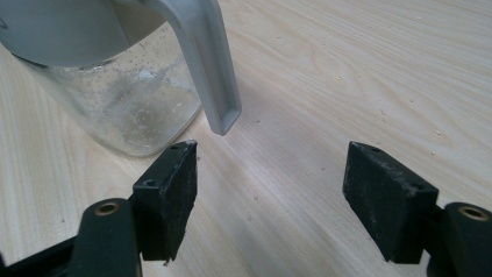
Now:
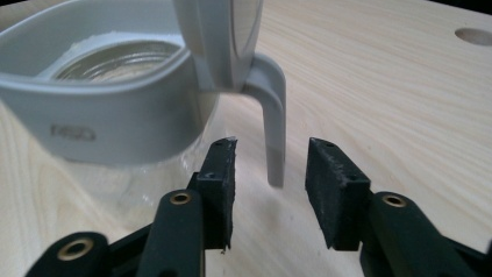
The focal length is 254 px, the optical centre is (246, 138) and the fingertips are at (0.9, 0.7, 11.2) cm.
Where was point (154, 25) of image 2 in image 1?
out of view
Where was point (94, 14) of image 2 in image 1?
out of view
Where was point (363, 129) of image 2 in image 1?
[405, 82]
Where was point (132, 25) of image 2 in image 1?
out of view
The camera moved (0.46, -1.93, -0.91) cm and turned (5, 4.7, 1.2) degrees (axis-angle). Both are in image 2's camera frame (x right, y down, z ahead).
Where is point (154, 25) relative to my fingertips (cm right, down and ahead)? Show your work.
Match in image 1: out of view, so can't triangulate
Depth by eye ≈ 12.8 cm
Right of the camera = (x - centre x) · depth / focal length = (154 - 246) · 12.8 / 254 = -4.6 cm
Down from the camera = (y - centre y) · depth / focal length = (25 - 138) · 12.8 / 254 = -5.7 cm
Offset = (right, down, depth) - fingertips = (-4.6, -5.7, 12.8) - (0.9, 0.7, 11.2) = (-5.5, -6.4, 1.6) cm
Between the fingers? no
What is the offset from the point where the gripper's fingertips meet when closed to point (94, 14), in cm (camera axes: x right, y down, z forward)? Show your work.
Match in image 1: out of view, so can't triangulate
Depth by eye ≈ 12.3 cm
Right of the camera = (x - centre x) · depth / focal length = (94 - 246) · 12.3 / 254 = -7.4 cm
Down from the camera = (y - centre y) · depth / focal length = (14 - 138) · 12.3 / 254 = -6.0 cm
Offset = (right, down, depth) - fingertips = (-7.4, -6.0, 12.3) - (0.9, 0.7, 11.2) = (-8.3, -6.7, 1.1) cm
Between the fingers? no
